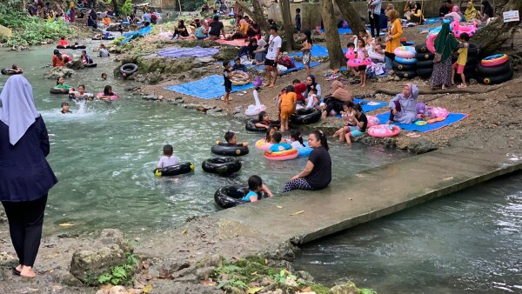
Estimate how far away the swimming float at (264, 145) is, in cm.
1322.7
